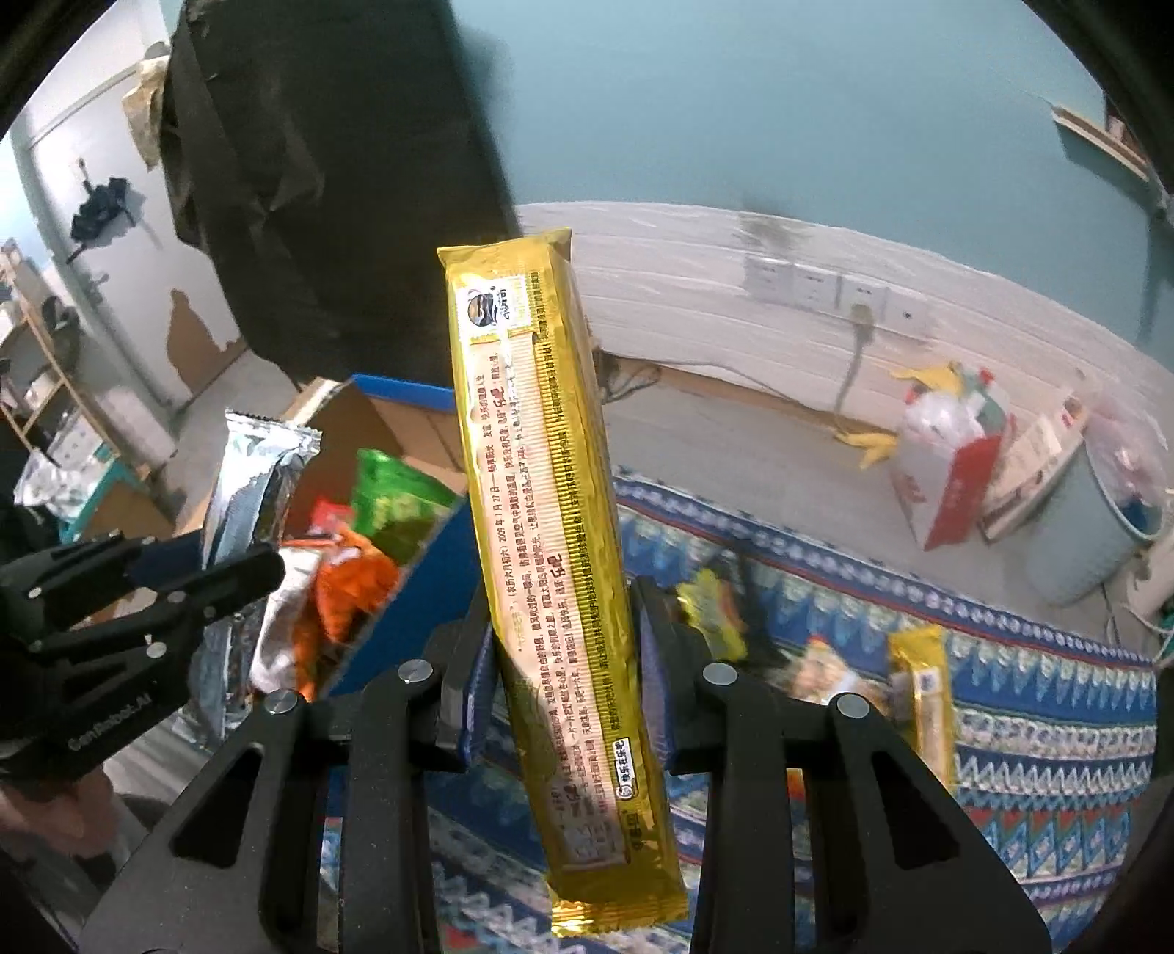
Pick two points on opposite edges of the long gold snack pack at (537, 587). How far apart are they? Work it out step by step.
Real size ≈ 2.9 cm
Endpoints: (486, 596), (623, 573)
Apparent size = √((623 - 486)² + (596 - 573)²) = 139 px
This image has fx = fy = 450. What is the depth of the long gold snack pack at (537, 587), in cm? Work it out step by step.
Depth = focal length × real size / apparent size = 450 × 2.9 / 139 = 9.4 cm
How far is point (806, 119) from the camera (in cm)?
43.1
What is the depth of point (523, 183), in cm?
79.5
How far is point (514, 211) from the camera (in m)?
0.866
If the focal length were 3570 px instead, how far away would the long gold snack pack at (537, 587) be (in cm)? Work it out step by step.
Depth = focal length × real size / apparent size = 3570 × 2.9 / 139 = 74.5 cm
